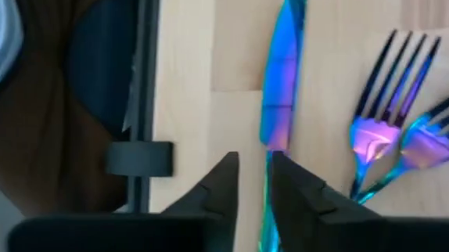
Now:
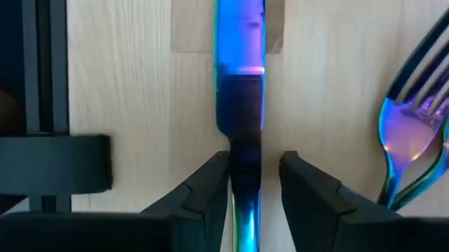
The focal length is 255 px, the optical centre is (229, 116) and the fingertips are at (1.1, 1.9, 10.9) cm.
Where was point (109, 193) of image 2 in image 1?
[171, 177]
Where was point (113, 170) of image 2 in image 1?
[174, 164]
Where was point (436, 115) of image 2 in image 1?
[394, 127]
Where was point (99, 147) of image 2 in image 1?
[167, 149]
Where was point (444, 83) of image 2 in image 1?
[396, 104]
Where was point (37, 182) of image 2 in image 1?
[132, 169]
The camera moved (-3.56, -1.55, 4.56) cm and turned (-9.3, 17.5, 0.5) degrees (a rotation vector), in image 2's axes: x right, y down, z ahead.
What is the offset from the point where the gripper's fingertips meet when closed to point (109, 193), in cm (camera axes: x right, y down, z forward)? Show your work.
In image 1: (171, 177)
Lens distortion: small
With the camera's turn undone = (171, 177) rotated by (9.3, -17.5, -0.5) degrees = (83, 140)
Disparity in y = 140 - 193 = -53 px
Pixels from centre = 140 - 116 = 24 px
Depth = (focal length · move down - pixels from centre · move ahead) / disparity = (255 · (-1.55) - 24 · 4.56) / (-53) = (-395.25 - 109.44) / (-53) = -504.69 / (-53) = 9.5 cm
Right of the camera = (x - centre x) · depth / focal length = (109 - 229) · 9.5 / 255 = -4.5 cm
Down from the camera = (y - centre y) · depth / focal length = (193 - 116) · 9.5 / 255 = 2.9 cm
From the fingertips = (right, down, depth) - fingertips = (-4.5, 2.9, 9.5) - (1.1, 1.9, 10.9) = (-5.6, 1.0, -1.4) cm
Would closing now pinch that exact spot? no
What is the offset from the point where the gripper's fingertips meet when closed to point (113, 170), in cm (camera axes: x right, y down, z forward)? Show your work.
In image 1: (174, 164)
Lens distortion: small
With the camera's turn undone = (174, 164) rotated by (9.3, -17.5, -0.5) degrees = (86, 126)
Disparity in y = 126 - 170 = -44 px
Pixels from centre = 126 - 116 = 10 px
Depth = (focal length · move down - pixels from centre · move ahead) / disparity = (255 · (-1.55) - 10 · 4.56) / (-44) = (-395.25 - 45.6) / (-44) = -440.85 / (-44) = 10.0 cm
Right of the camera = (x - centre x) · depth / focal length = (113 - 229) · 10.0 / 255 = -4.5 cm
Down from the camera = (y - centre y) · depth / focal length = (170 - 116) · 10.0 / 255 = 2.1 cm
From the fingertips = (right, down, depth) - fingertips = (-4.5, 2.1, 10.0) - (1.1, 1.9, 10.9) = (-5.6, 0.2, -0.9) cm
Would closing now pinch that exact spot? no
